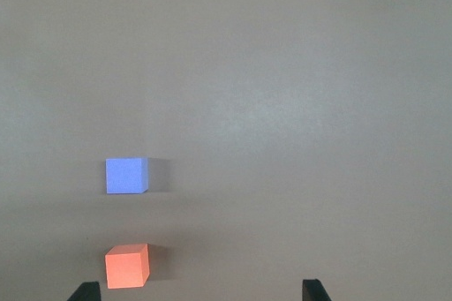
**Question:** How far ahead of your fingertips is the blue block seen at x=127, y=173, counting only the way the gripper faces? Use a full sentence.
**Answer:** The remaining forward travel before the fingers are even with the blue block seen at x=127, y=173 is 41.9 cm.

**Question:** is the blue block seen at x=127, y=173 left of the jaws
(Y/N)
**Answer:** Y

